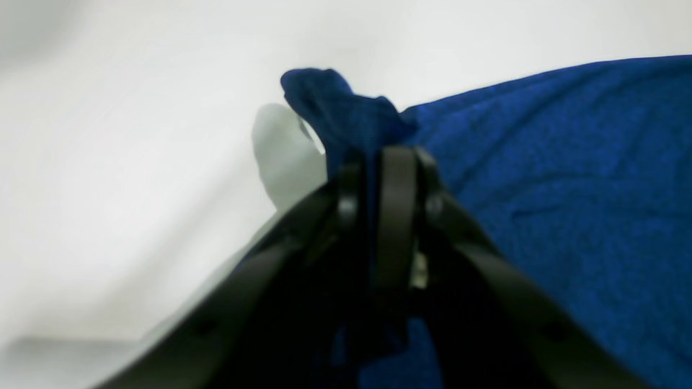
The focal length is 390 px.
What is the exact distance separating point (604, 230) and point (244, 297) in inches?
5.74

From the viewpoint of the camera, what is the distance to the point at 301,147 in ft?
0.46

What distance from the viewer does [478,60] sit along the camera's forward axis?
0.16m

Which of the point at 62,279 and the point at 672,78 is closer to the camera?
the point at 62,279

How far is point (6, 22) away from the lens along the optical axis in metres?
0.13

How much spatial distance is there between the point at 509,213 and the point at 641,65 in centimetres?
11.7

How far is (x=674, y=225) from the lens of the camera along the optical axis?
15.5cm

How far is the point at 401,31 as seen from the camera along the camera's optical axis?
158 mm

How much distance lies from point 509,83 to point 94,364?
17.4 cm

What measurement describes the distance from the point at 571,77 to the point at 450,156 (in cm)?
7.9

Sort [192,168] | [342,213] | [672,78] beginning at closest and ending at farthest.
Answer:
1. [342,213]
2. [192,168]
3. [672,78]

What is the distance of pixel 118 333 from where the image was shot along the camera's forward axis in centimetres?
11.9

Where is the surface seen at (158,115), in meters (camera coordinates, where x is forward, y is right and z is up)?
(0.134, -0.060, 0.025)

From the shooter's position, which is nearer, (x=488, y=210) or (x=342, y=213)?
(x=342, y=213)

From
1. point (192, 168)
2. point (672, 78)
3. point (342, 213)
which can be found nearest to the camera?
point (342, 213)

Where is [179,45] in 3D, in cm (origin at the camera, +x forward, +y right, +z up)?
(14.1, -5.6, 5.1)

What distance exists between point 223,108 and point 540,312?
0.383 ft

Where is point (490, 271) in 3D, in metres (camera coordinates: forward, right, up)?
(0.073, 0.028, -0.015)

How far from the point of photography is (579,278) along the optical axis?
0.14 meters

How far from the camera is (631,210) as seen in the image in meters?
0.15

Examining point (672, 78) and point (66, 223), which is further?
point (672, 78)

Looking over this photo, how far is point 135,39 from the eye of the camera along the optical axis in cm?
13.8

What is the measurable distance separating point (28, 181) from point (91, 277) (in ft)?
0.11
